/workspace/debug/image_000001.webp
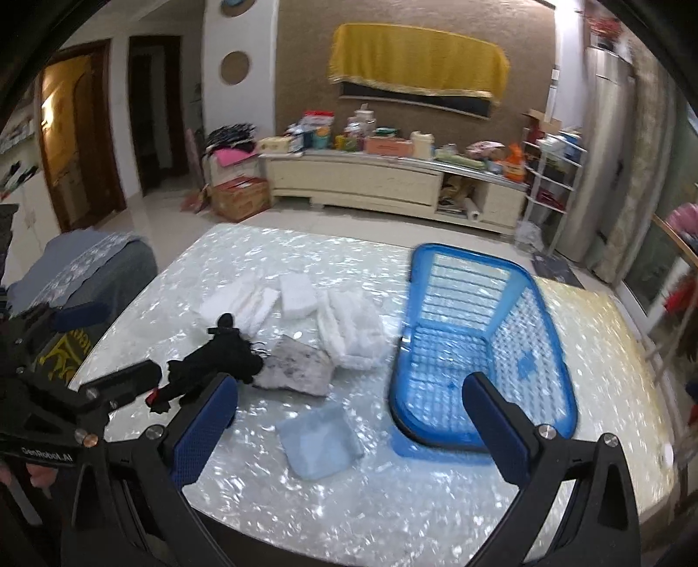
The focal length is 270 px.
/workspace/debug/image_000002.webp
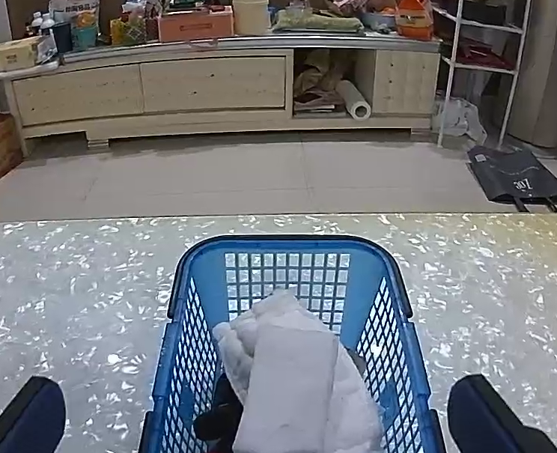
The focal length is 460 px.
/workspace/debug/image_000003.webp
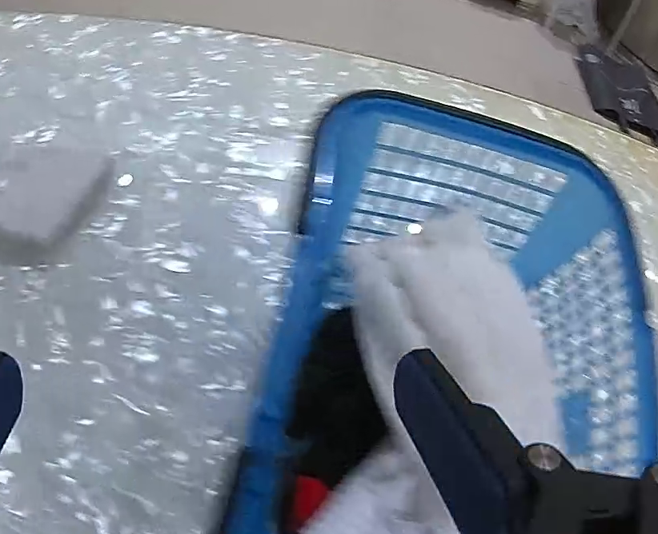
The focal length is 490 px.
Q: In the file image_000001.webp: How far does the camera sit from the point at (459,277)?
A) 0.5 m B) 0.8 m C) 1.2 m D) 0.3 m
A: D
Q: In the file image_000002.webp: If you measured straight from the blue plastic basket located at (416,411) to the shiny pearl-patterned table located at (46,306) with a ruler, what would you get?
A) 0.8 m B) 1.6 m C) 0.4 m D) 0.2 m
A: C
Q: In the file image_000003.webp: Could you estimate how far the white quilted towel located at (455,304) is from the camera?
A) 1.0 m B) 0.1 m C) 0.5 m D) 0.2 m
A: D
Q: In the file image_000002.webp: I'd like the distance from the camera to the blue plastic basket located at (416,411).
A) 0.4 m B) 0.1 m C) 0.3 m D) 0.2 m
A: C
